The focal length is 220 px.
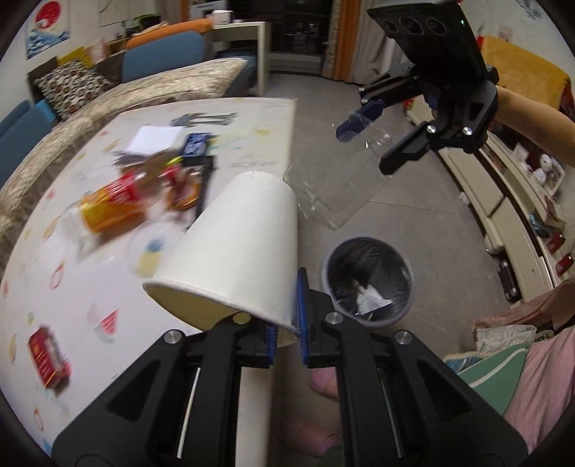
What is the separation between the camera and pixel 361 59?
6.508ft

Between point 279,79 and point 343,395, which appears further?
point 279,79

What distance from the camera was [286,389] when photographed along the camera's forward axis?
0.484m

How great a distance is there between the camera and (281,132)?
0.453m

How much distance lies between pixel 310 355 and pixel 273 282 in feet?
0.108

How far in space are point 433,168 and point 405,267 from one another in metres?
1.115

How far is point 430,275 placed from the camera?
2.398 ft

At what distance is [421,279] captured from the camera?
2.358 ft

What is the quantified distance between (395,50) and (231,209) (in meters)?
2.618

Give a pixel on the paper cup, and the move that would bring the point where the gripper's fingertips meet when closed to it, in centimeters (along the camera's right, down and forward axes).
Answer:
(237, 248), offset (-2.2, -2.5, -3.9)

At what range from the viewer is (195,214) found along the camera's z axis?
29.6cm

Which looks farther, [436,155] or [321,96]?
[321,96]

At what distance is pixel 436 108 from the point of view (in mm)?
166

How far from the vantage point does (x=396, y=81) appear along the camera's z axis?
0.172 meters

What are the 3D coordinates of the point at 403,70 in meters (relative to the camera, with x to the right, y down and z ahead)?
(0.118, -0.160, 0.166)

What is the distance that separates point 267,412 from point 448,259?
95.2 cm

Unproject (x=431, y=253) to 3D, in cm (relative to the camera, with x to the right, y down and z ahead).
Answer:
(60.3, 12.0, 79.7)

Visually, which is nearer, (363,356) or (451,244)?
(363,356)
